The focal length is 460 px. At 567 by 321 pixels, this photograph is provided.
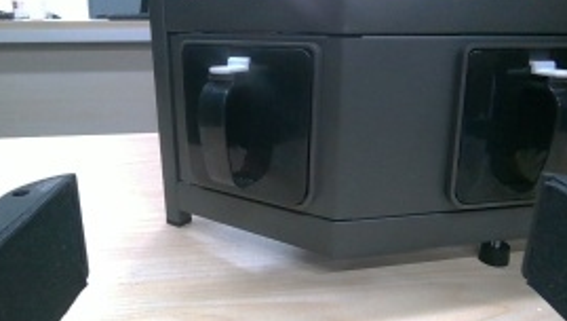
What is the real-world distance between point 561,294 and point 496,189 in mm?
112

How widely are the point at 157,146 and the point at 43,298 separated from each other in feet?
0.974

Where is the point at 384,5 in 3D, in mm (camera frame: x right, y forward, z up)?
(34, 158, 53)

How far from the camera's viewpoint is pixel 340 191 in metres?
0.171

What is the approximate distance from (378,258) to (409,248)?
0.070ft

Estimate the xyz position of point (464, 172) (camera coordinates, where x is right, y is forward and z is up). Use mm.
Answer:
(71, 182, -5)

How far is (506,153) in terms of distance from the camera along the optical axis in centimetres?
18.3

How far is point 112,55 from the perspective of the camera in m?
1.495

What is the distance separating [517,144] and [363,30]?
3.02 inches

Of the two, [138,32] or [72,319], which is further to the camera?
[138,32]

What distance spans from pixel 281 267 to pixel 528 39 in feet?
0.429

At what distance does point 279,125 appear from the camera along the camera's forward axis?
176 mm

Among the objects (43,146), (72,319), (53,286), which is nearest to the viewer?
(53,286)

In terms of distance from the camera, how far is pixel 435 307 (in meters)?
0.171

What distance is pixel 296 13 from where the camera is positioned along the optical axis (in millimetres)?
163

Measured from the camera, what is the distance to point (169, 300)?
0.167 metres

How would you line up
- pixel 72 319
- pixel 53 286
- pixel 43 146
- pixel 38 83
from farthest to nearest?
pixel 38 83 > pixel 43 146 > pixel 72 319 > pixel 53 286

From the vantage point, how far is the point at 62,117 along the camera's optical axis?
4.950 feet

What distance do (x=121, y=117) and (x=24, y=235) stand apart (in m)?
1.589

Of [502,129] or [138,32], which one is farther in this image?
[138,32]

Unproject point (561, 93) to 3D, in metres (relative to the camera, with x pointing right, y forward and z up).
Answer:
(0.098, 0.167, 0.024)

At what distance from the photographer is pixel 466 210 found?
0.626ft

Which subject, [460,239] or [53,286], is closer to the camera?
[53,286]
